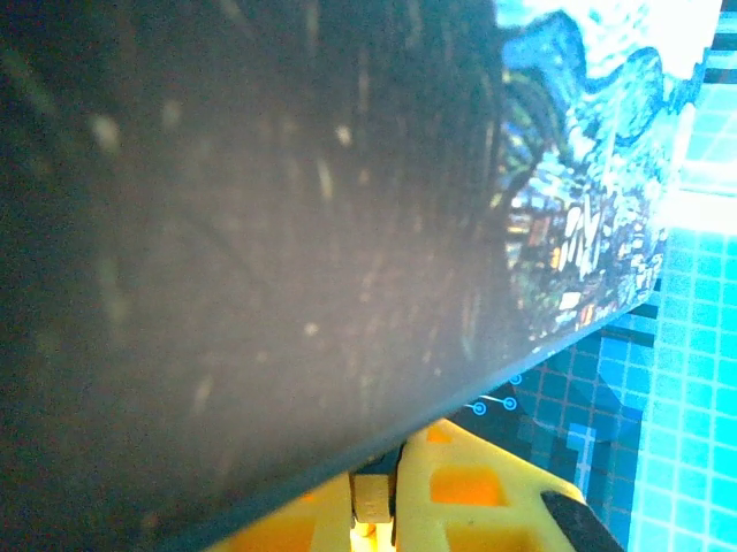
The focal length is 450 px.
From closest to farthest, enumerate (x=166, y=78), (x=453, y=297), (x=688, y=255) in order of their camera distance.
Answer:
(x=166, y=78) < (x=453, y=297) < (x=688, y=255)

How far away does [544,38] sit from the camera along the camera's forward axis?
5.4 centimetres

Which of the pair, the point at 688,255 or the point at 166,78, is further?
the point at 688,255

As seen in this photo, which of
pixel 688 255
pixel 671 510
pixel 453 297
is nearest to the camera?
pixel 453 297

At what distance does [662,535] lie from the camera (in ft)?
1.770

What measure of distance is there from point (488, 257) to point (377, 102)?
1.02 inches

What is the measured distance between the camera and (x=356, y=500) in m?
0.064

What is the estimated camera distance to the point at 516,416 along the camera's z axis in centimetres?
62.8

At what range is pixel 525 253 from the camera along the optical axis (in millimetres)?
63

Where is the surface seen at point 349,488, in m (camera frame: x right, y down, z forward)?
(-0.003, 0.029, 0.062)

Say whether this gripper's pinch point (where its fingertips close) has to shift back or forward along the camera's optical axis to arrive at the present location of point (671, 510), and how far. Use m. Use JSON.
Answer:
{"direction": "forward", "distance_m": 0.454}

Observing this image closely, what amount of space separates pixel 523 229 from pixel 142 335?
4.8cm

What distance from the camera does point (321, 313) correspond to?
4.4 centimetres

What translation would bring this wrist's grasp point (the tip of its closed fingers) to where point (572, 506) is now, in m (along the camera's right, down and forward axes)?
(0.025, -0.004, -0.035)

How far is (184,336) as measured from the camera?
36 millimetres

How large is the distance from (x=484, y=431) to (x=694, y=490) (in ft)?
0.847

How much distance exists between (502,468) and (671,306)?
2.310 ft

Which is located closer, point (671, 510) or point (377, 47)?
point (377, 47)

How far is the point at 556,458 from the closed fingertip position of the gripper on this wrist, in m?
0.602

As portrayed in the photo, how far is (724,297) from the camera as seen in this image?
24.57 inches

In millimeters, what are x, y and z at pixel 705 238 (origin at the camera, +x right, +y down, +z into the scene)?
(501, -55, 659)

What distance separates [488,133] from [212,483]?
1.84 inches

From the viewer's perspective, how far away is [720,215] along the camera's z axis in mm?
648

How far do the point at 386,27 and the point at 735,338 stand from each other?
0.757 m

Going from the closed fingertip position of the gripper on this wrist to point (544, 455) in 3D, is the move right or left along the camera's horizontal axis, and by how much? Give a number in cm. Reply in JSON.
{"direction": "right", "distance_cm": 23.6}

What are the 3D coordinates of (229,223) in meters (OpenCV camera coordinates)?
(-0.011, -0.004, 0.036)

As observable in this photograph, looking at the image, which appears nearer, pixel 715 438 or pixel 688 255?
pixel 715 438
